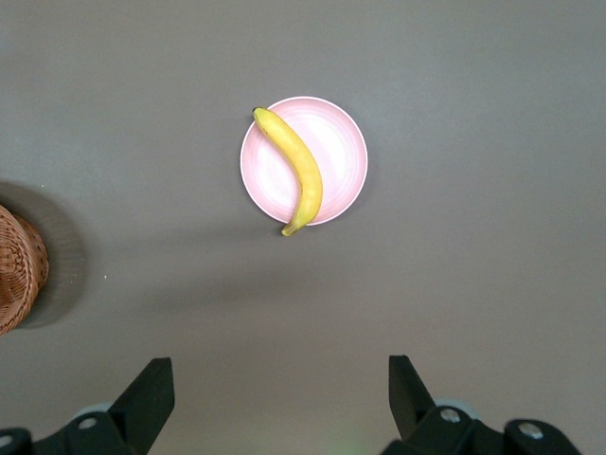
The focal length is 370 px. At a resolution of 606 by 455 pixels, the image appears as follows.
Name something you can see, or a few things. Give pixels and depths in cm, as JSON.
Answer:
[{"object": "plate", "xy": [335, 156], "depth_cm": 57.4}, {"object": "banana", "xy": [295, 168], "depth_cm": 54.4}]

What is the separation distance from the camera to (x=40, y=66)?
56.9 centimetres

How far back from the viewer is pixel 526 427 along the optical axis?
95 mm

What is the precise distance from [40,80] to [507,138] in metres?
0.743

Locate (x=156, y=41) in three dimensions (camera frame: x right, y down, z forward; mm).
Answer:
(-230, -290, 560)

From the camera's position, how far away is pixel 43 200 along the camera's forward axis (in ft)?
1.979

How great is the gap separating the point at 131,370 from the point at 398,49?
70.3cm

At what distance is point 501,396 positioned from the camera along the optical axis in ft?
2.131

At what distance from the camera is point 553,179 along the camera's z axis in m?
0.586

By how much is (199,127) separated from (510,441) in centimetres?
57.7

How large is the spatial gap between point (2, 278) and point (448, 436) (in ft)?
2.314

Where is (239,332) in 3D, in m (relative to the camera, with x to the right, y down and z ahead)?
(-0.116, 0.180, 0.637)

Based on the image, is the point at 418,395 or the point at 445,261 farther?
the point at 445,261

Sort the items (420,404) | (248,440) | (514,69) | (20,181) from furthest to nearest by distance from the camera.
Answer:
(248,440), (20,181), (514,69), (420,404)

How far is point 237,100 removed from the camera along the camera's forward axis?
574 millimetres

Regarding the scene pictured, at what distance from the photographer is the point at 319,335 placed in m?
0.636

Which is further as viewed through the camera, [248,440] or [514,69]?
[248,440]

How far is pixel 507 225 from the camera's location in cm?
59.9
